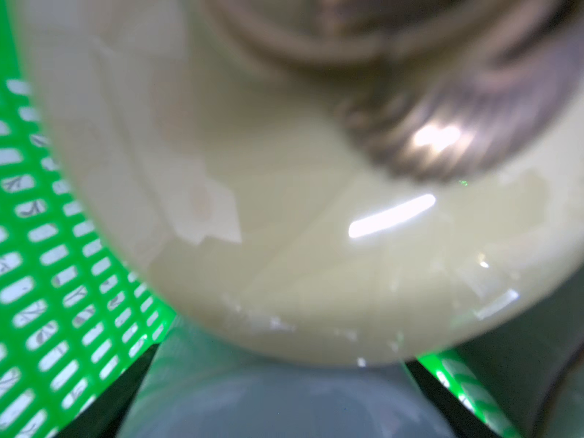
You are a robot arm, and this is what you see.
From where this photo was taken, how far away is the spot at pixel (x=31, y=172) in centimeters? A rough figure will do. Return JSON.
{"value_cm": 8}
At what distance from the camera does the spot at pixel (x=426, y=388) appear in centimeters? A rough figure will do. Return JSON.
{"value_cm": 7}
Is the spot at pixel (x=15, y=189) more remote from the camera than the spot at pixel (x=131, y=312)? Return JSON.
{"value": false}
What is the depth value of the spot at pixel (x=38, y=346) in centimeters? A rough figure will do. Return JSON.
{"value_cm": 7}
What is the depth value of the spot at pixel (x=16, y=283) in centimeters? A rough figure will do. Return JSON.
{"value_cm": 7}
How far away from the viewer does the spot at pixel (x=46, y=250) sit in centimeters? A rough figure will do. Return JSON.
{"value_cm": 8}
